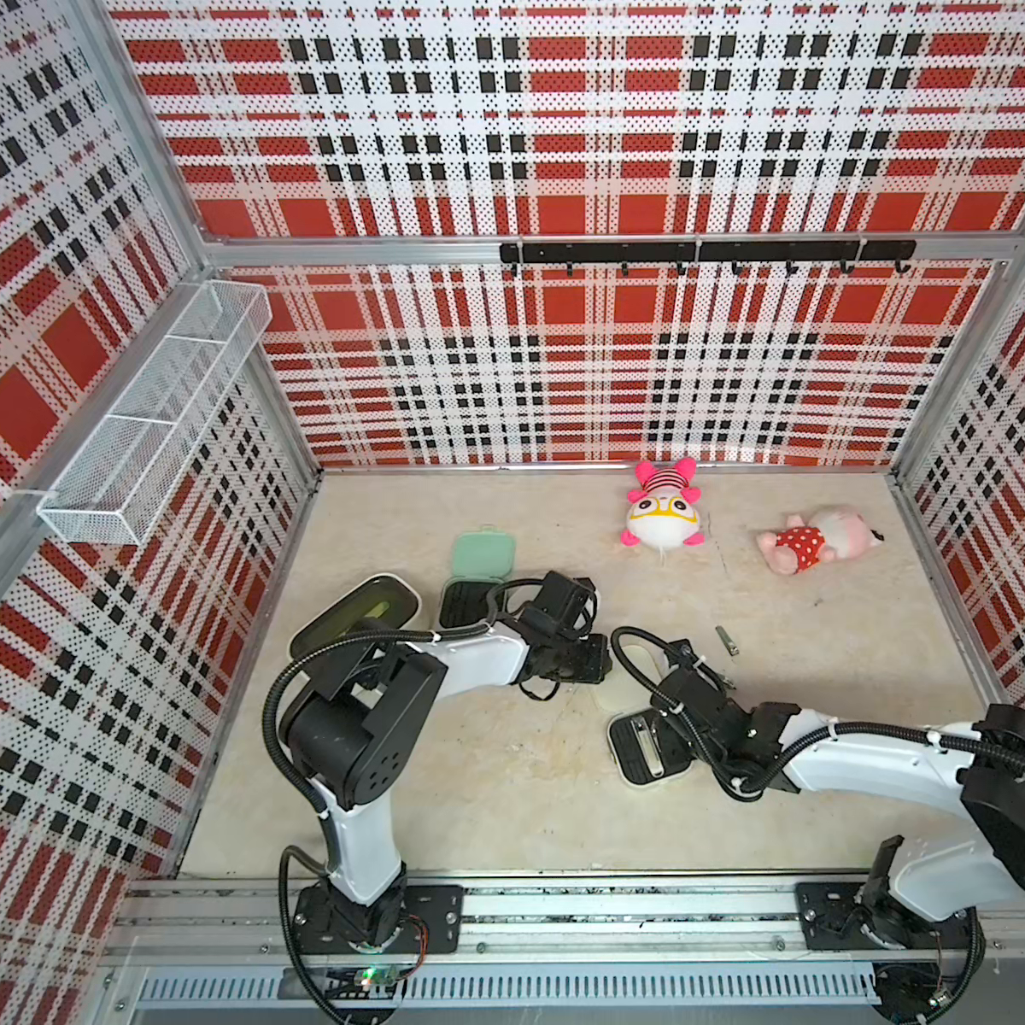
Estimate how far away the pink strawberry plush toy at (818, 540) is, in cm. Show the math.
Endpoints: (760, 553), (877, 528)
Physical size ≈ 20.3 cm
Apparent size = √((877 − 760)² + (553 − 528)²) = 120 px
Focal length ≈ 630 px
Distance from the camera = focal length × physical size / apparent size = 630 × 20.3 / 120 = 106.6 cm
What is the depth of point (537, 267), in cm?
95.7
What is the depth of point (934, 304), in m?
1.006
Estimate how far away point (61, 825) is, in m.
0.681
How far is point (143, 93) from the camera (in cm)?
76.9
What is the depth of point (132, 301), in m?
0.793
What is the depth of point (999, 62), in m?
0.756
